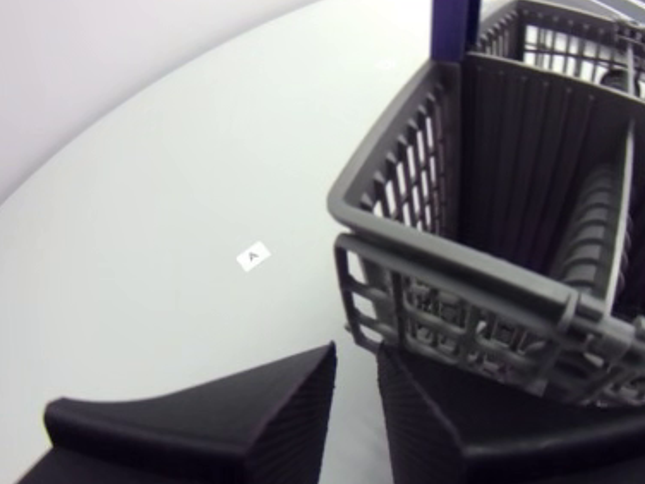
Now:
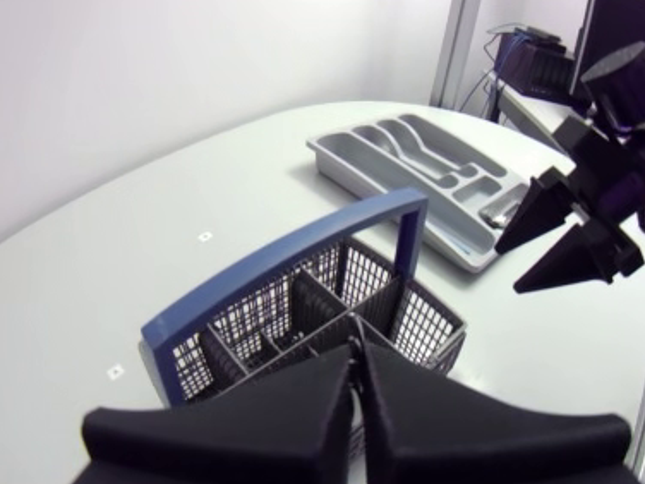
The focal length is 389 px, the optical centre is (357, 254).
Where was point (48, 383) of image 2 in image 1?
[130, 290]
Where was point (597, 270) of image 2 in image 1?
out of view
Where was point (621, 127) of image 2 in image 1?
out of view
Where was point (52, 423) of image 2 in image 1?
[129, 358]
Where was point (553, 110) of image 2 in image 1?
out of view
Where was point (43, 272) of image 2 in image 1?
[139, 141]
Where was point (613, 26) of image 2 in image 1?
out of view
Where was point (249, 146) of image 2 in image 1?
out of view
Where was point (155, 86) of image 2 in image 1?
out of view
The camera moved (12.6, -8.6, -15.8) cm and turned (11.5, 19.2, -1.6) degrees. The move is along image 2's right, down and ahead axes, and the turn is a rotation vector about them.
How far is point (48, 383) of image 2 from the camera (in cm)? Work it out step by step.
Match in image 1: (130, 290)
Lens distortion: too large to triangulate
Estimated depth ≈ 31.4 cm
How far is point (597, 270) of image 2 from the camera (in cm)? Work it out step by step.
Match in image 1: out of view, so can't triangulate
Estimated depth ≈ 25.3 cm
